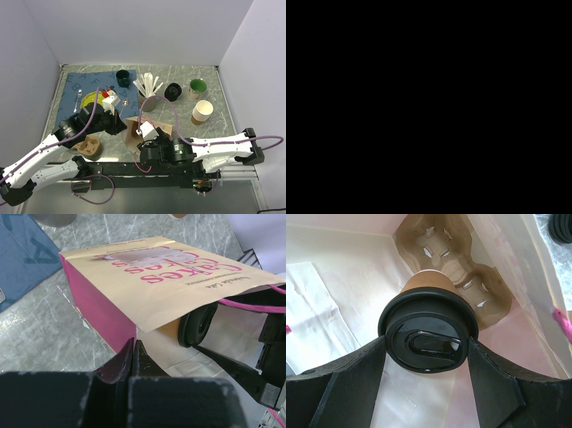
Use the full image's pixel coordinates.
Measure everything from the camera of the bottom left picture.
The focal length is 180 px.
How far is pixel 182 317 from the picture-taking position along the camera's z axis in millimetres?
239

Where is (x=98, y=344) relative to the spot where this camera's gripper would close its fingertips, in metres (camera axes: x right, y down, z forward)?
(-0.088, 0.031, 0.221)

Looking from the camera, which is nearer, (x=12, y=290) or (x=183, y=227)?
(x=12, y=290)

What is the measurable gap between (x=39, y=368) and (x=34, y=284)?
15.5cm

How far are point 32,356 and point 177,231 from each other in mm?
469

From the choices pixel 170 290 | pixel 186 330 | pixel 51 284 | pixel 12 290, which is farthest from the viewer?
pixel 51 284

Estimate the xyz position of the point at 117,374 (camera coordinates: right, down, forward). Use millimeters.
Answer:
(-10, 23, 74)

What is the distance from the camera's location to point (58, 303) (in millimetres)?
339

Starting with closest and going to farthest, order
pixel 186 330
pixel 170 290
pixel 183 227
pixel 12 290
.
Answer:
1. pixel 170 290
2. pixel 186 330
3. pixel 12 290
4. pixel 183 227

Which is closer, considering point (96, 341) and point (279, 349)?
point (279, 349)

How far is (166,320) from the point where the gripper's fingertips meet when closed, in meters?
0.053

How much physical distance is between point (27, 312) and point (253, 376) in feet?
1.168

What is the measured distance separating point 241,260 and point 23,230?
25.50 inches

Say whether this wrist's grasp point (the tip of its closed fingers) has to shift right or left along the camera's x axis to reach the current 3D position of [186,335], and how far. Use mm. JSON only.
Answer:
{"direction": "right", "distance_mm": 69}

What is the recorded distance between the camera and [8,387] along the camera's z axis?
0.105 ft

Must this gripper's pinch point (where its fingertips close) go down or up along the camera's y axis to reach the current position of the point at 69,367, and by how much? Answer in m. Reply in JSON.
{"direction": "down", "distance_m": 0.072}

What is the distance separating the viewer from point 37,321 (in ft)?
1.054

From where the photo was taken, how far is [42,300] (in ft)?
1.072

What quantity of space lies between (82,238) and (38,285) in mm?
135

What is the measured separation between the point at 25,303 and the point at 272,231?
29.26 inches

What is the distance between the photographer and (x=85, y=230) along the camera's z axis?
0.371m

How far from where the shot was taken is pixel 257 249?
0.639m

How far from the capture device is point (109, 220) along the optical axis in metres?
0.397

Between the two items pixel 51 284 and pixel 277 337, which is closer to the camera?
pixel 277 337

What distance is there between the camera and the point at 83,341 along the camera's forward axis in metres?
0.357

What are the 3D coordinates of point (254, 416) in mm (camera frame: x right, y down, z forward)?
(380, 319, 583)

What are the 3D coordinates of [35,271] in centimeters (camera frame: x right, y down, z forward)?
(-19.8, -9.5, 32.1)
